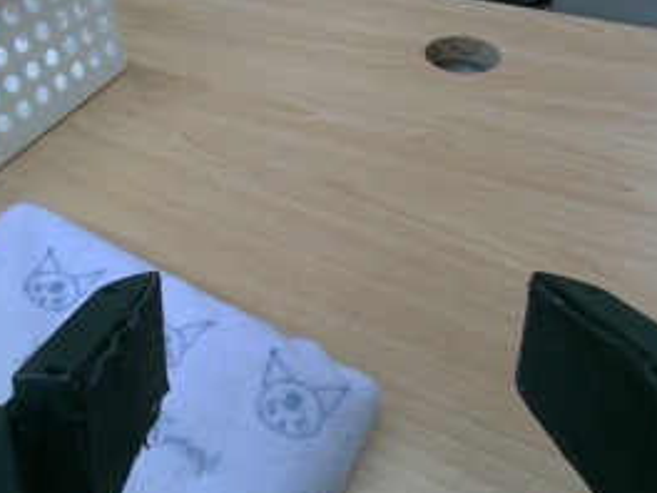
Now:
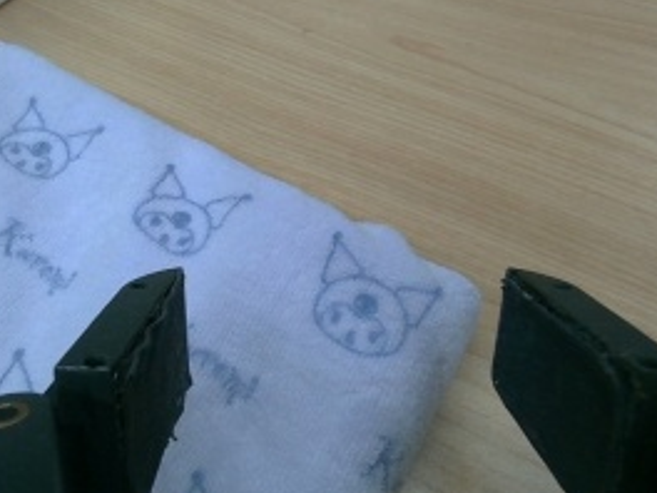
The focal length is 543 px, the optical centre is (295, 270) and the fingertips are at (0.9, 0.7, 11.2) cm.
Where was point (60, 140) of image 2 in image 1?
[71, 280]
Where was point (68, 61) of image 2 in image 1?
[71, 204]
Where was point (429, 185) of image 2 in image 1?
[350, 301]
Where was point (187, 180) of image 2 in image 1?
[167, 309]
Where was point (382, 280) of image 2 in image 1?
[304, 382]
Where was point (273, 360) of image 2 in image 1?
[229, 443]
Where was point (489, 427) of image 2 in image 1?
[390, 487]
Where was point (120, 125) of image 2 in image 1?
[116, 268]
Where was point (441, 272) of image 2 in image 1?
[349, 373]
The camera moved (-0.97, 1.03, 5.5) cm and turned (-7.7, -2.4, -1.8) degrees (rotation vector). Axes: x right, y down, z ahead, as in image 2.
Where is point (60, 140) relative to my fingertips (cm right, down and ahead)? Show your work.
Match in image 1: (71, 280)
Lens distortion: small
With the camera's turn undone = (71, 280) rotated by (7.7, 2.4, 1.8) degrees = (97, 201)
Shift in y = 201 - 140 = 61 px
Pixels from centre = 201 - 270 = -69 px
Depth = (focal length * move down - pixels from centre * move ahead) / shift = (543 * 1.03 - (-69) * 5.5) / 61 = (559.29 - (-379.5)) / 61 = 938.79 / 61 = 15.4 cm
Right of the camera = (x - centre x) * depth / focal length = (60 - 295) * 15.4 / 543 = -6.7 cm
Down from the camera = (y - centre y) * depth / focal length = (140 - 270) * 15.4 / 543 = -3.7 cm
Offset = (right, down, depth) - fingertips = (-6.7, -3.7, 15.4) - (0.9, 0.7, 11.2) = (-7.6, -4.4, 4.2) cm
Is that point where the fingertips would close? no
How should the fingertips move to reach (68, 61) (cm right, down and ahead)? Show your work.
Match in image 1: (71, 204)
Lens distortion: small
With the camera's turn undone = (71, 204) rotated by (7.7, 2.4, 1.8) degrees = (95, 123)
Shift in y = 123 - 61 = 62 px
Pixels from centre = 123 - 270 = -147 px
Depth = (focal length * move down - pixels from centre * move ahead) / shift = (543 * 1.03 - (-147) * 5.5) / 62 = (559.29 - (-808.5)) / 62 = 1367.79 / 62 = 22.1 cm
Right of the camera = (x - centre x) * depth / focal length = (68 - 295) * 22.1 / 543 = -9.2 cm
Down from the camera = (y - centre y) * depth / focal length = (61 - 270) * 22.1 / 543 = -8.5 cm
Offset = (right, down, depth) - fingertips = (-9.2, -8.5, 22.1) - (0.9, 0.7, 11.2) = (-10.1, -9.2, 10.9) cm
Is that point where the fingertips would close? no
